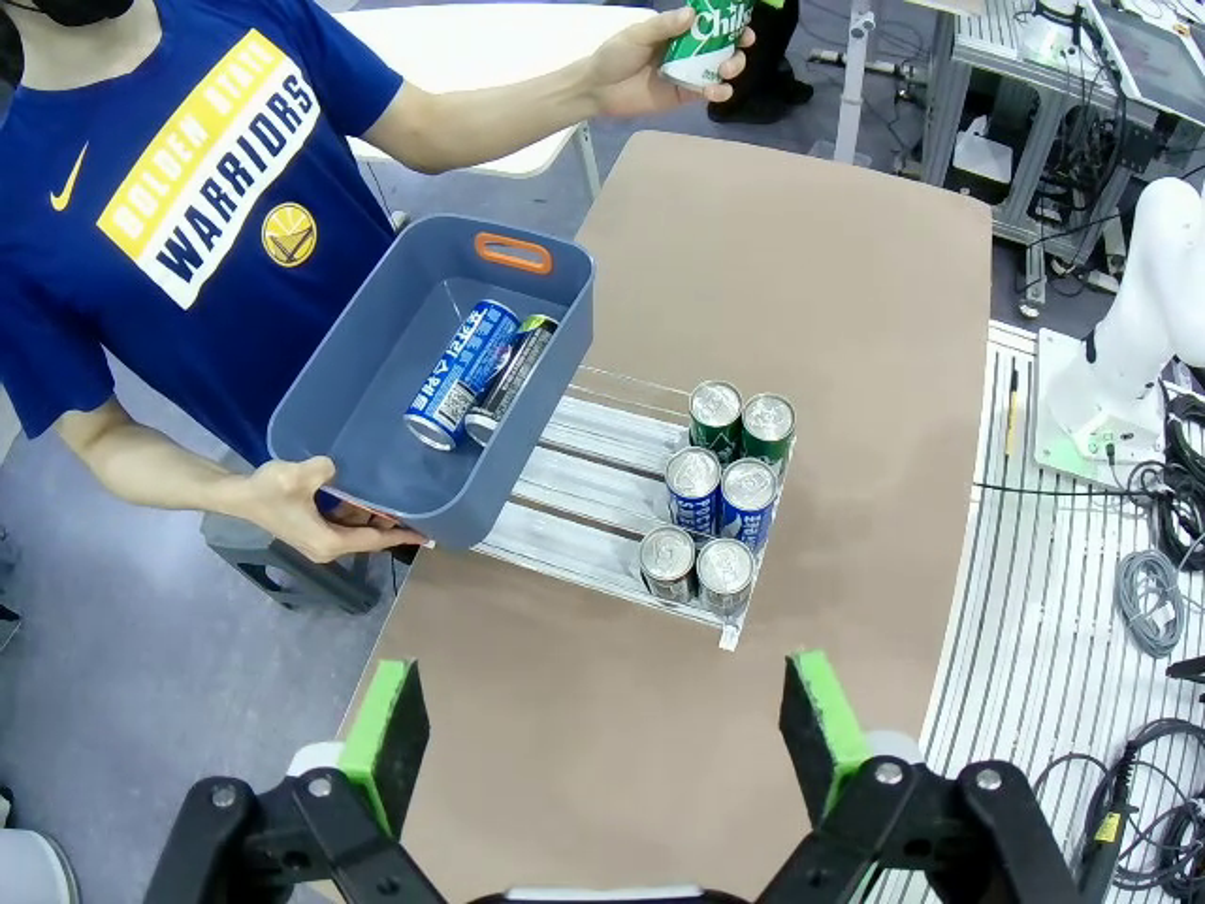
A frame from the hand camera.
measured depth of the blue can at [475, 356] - 56 cm.
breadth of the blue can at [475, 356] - 5 cm.
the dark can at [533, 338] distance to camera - 58 cm.
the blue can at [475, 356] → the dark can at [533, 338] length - 6 cm.
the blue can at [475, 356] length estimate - 14 cm.
